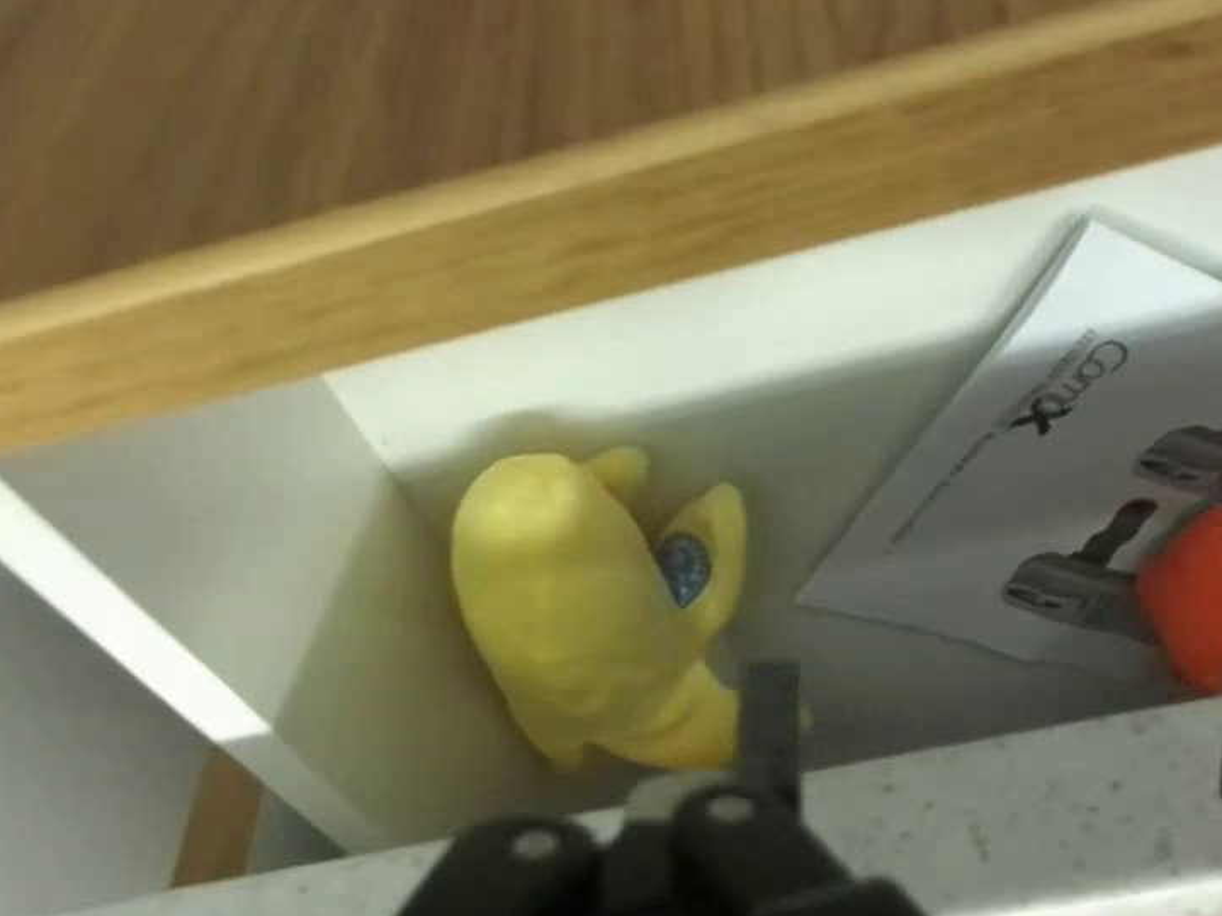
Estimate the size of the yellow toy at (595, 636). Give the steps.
True size ≈ 7.2 cm
Endpoints: (594, 745), (599, 456)
Apparent size = √((599 − 594)² + (745 − 456)²) = 289 px
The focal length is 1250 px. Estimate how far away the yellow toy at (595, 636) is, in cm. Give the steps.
Distance = focal length × true size ÷ apparent size = 1250 × 7.2 ÷ 289 = 31.1 cm
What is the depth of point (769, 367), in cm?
31.1
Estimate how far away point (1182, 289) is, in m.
0.294
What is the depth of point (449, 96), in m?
0.137
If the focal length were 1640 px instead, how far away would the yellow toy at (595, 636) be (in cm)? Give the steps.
Distance = focal length × true size ÷ apparent size = 1640 × 7.2 ÷ 289 = 40.9 cm
